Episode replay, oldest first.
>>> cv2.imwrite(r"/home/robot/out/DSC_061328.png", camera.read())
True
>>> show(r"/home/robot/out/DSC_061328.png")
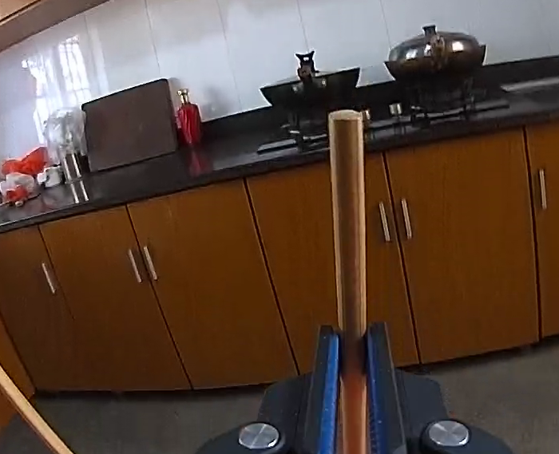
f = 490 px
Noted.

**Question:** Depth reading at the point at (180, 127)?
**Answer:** 1.88 meters

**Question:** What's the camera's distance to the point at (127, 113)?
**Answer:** 1.91 meters

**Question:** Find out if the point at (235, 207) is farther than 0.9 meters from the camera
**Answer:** yep

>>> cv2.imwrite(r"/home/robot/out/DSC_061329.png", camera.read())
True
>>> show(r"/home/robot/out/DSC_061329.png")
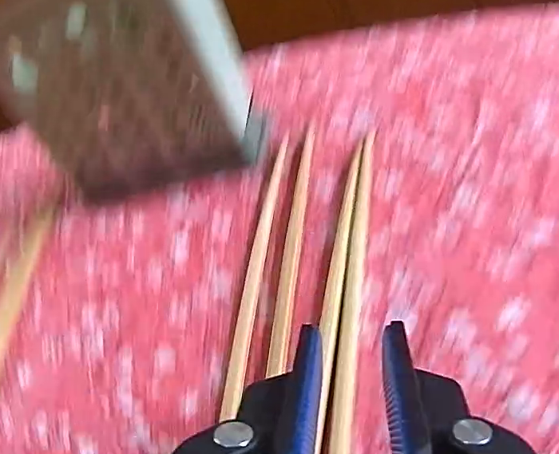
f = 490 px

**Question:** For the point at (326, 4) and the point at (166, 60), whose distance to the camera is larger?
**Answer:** the point at (326, 4)

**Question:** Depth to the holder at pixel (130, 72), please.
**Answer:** 0.24 meters

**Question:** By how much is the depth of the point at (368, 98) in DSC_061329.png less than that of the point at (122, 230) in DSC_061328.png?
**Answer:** 1.18 meters

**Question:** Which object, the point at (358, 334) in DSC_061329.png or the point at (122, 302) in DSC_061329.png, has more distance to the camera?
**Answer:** the point at (122, 302) in DSC_061329.png

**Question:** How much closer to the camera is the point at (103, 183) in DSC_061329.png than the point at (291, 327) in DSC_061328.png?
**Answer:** 1.19 meters

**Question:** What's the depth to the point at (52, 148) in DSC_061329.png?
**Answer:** 0.28 meters

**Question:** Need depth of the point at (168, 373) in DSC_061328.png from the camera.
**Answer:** 1.65 meters

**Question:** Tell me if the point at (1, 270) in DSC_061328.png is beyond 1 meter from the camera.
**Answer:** yep

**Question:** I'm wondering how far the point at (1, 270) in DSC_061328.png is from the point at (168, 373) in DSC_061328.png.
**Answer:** 0.75 meters

